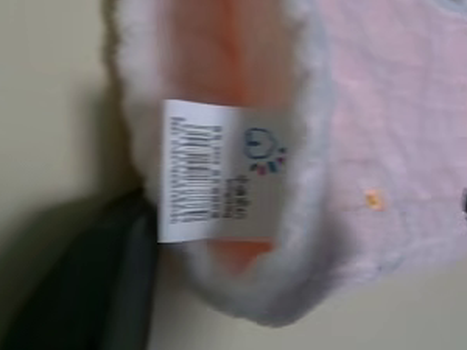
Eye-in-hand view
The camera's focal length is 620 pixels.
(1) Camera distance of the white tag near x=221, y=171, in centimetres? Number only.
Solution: 12
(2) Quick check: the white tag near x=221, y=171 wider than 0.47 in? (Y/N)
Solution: Y
